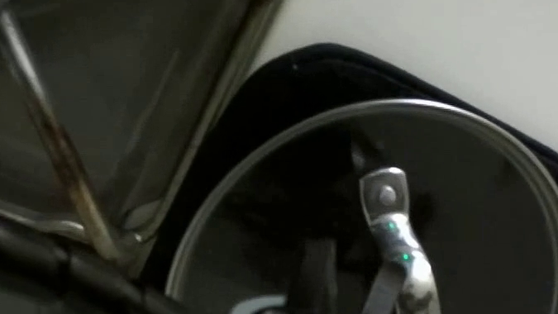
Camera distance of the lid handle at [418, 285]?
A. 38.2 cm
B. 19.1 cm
B

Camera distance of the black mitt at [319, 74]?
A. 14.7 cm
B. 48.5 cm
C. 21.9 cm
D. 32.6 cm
C

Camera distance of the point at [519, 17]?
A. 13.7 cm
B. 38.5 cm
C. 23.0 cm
C

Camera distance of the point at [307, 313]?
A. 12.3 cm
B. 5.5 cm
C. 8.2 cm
A

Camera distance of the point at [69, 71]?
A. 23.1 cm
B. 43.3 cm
A

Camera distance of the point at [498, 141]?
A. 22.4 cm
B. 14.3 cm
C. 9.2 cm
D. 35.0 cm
A

